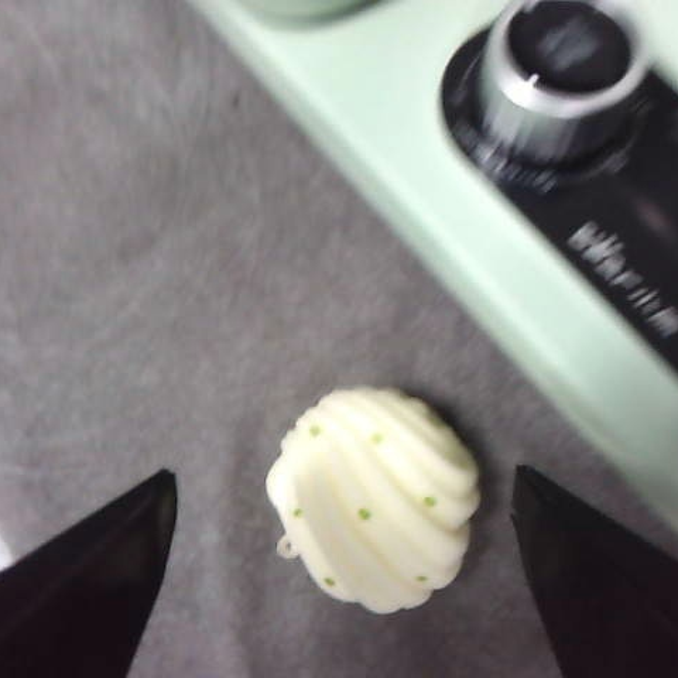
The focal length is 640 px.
[request] The twisted bun at (375,497) relative to the end effector axis, up/down, as seen from the wrist camera? Round it.
[reply] down: 0.02 m
[request] Can you tell me the distance from the gripper's fingers to the knob at (562,71)? Round it.
[reply] 0.10 m
[request] How far forward is the twisted bun at (375,497), measured from the fingertips along where the gripper points? Round it.
[reply] 0.03 m
